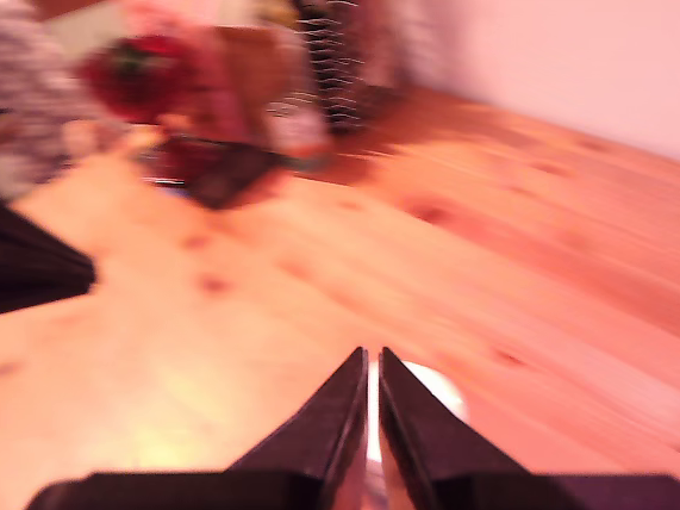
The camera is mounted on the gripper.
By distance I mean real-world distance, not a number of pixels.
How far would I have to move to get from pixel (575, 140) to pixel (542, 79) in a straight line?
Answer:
Approximately 8.2 cm.
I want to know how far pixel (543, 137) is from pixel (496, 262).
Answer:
Approximately 21.3 cm.
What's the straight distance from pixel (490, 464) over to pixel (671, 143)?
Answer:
Approximately 61.0 cm.
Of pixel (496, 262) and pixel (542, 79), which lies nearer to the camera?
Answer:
Pixel (496, 262).
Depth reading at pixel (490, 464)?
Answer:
Approximately 8.0 cm.
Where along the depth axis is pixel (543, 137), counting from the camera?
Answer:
Approximately 63.6 cm.
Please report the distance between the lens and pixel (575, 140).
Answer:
Approximately 62.2 cm.
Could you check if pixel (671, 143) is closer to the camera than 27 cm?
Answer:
No.
